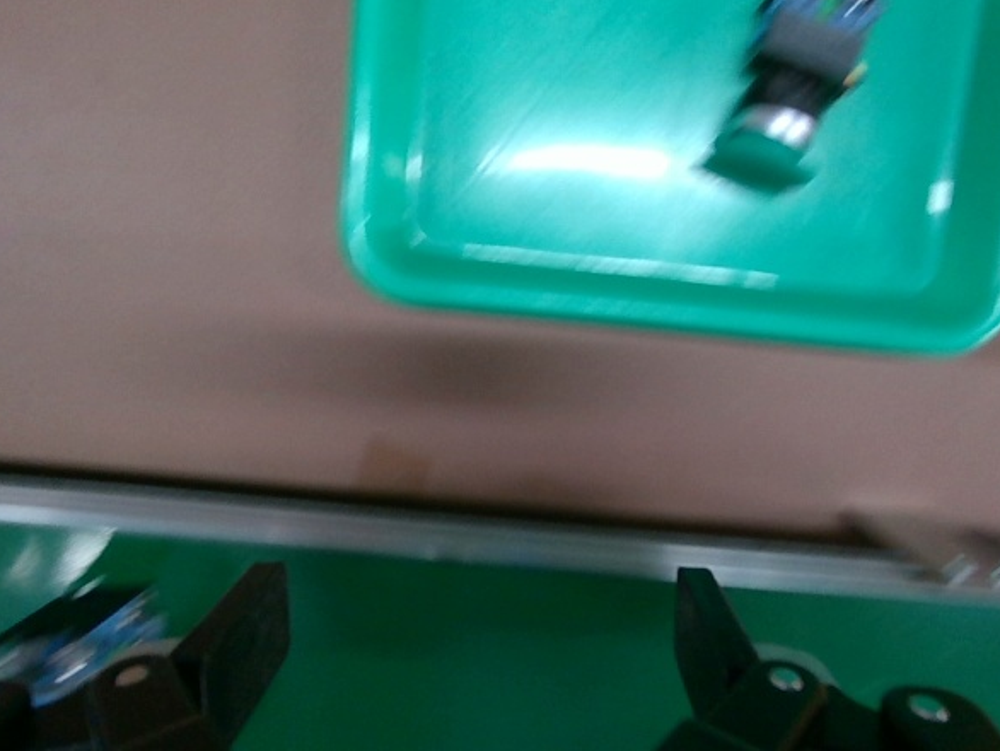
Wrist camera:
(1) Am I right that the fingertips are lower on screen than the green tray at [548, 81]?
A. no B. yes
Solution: B
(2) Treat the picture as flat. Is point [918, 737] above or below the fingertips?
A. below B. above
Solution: A
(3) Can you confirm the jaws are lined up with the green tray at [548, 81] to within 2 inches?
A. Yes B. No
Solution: B
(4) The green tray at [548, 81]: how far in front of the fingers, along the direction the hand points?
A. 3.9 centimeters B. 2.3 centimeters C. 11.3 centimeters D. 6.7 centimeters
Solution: C
